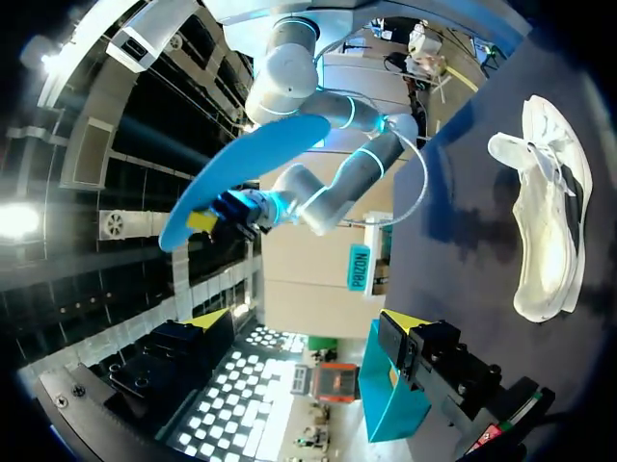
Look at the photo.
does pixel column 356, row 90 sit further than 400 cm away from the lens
no
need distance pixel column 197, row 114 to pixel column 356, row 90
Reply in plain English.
Looks like 509 cm.
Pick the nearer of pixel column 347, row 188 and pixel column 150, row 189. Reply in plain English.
Going with pixel column 347, row 188.
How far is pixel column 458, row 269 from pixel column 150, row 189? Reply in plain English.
Roughly 589 cm.
